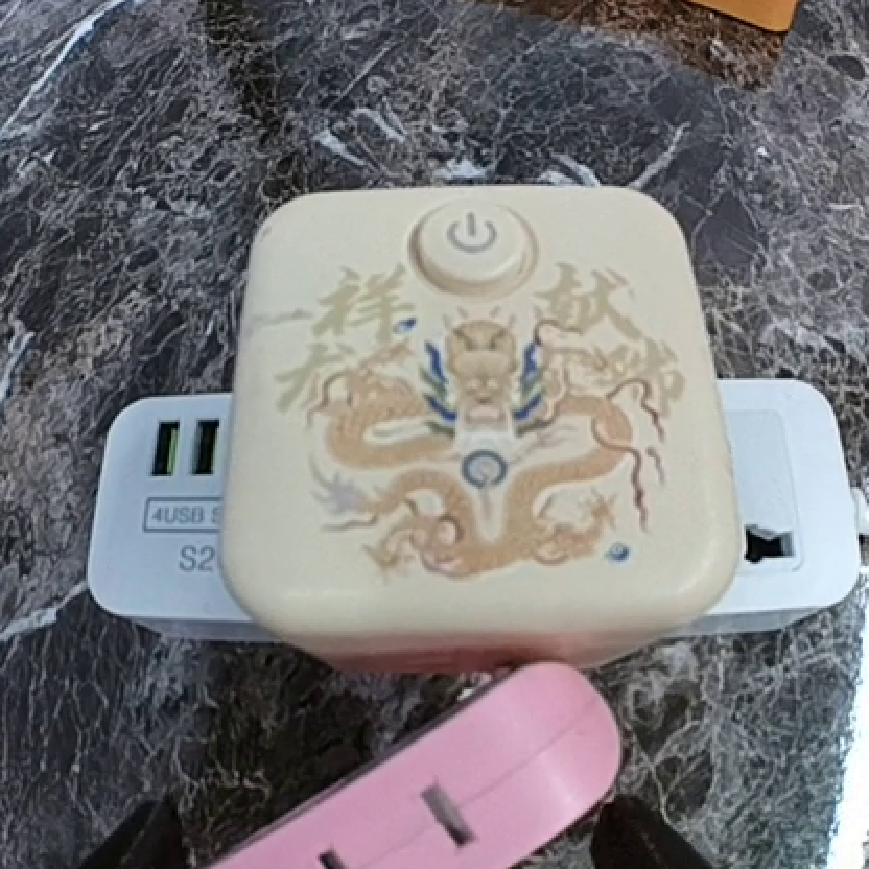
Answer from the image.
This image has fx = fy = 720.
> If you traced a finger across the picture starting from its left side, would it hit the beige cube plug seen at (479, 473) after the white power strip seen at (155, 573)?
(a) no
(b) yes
(b) yes
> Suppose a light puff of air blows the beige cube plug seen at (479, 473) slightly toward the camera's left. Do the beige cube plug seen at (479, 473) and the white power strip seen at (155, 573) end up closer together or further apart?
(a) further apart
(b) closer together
(b) closer together
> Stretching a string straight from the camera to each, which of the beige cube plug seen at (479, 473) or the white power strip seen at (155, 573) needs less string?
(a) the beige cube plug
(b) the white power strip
(a) the beige cube plug
